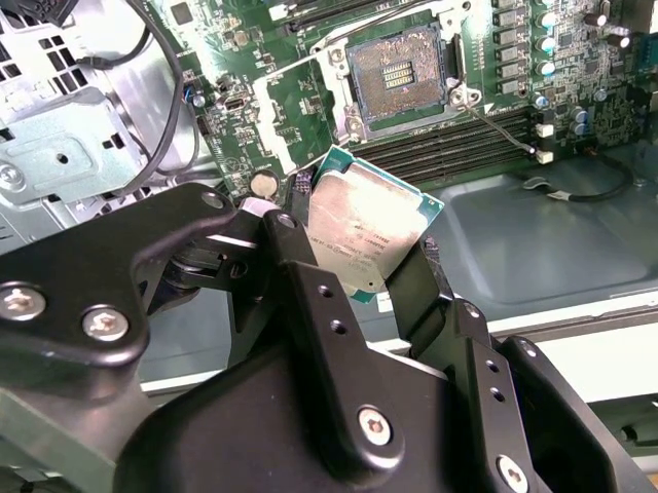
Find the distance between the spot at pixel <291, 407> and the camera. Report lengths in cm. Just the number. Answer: 6.9
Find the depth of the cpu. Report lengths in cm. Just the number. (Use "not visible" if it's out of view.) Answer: 14.8
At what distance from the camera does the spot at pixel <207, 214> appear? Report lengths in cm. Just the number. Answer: 10.3
